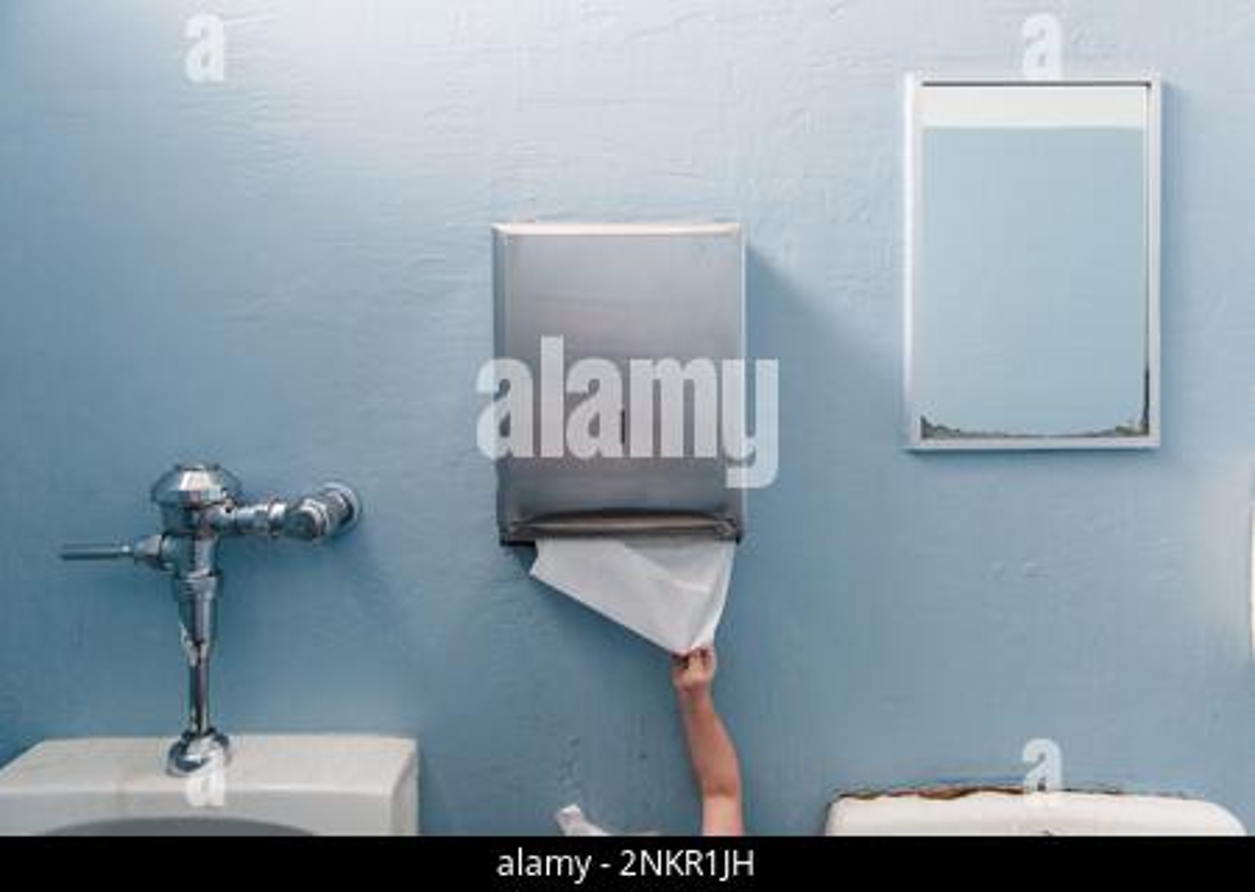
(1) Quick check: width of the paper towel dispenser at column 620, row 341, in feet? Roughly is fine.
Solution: 1 foot
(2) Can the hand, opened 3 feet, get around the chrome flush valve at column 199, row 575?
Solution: Yes
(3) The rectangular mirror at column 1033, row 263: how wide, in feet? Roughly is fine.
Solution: 1 foot
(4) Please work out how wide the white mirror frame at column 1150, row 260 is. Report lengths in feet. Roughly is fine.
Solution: 1 foot
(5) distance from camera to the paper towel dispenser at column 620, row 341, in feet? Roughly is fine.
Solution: 6 feet
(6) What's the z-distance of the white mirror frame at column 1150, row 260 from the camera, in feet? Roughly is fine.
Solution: 6 feet
